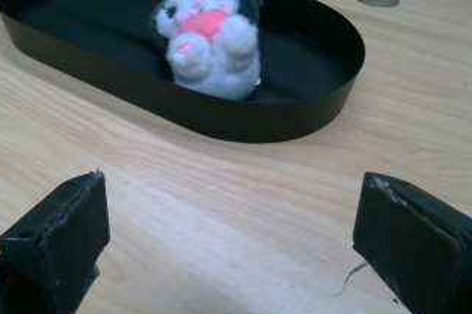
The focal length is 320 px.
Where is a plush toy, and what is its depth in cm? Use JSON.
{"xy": [213, 57], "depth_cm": 17.6}
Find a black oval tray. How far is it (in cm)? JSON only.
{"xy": [88, 36], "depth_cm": 26.5}
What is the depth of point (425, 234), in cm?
7.1
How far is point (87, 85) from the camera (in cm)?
22.7
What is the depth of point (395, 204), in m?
0.08
